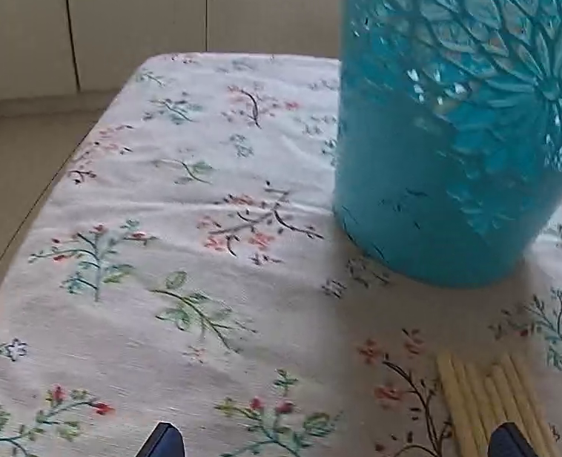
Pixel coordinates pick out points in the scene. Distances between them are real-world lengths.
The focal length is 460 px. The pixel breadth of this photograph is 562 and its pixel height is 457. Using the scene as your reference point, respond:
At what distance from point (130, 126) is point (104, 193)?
0.217ft

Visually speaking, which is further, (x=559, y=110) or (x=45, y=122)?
(x=45, y=122)

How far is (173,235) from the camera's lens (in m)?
0.201

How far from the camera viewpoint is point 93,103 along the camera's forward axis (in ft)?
3.875

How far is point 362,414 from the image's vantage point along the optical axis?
0.463 ft

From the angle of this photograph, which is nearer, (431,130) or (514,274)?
(431,130)

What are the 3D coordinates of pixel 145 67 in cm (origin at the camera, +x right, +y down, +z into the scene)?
(-11.0, -13.2, 34.3)

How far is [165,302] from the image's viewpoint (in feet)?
0.568

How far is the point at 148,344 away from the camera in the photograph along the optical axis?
0.157 meters

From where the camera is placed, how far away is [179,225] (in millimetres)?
207

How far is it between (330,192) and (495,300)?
98mm

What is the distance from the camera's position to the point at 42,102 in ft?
3.853

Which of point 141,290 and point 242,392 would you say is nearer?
point 242,392

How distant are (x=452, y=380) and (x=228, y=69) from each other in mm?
278

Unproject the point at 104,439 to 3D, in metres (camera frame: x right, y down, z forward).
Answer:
(-0.059, 0.065, 0.129)

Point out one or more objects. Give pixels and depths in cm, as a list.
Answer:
- teal perforated basket [485,107]: 12.8 cm
- floral tablecloth [204,286]: 18.0 cm

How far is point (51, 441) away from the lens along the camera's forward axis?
126mm

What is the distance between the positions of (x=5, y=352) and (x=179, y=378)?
0.073 metres
